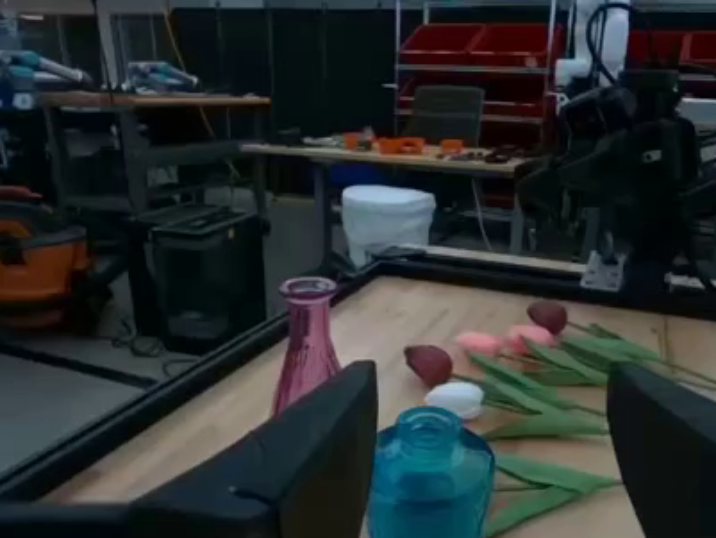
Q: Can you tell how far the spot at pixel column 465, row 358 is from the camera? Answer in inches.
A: 22.5 in
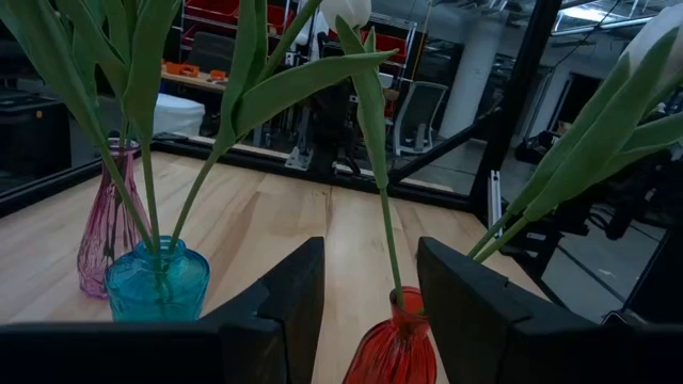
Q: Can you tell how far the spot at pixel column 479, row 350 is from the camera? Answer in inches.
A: 2.7 in
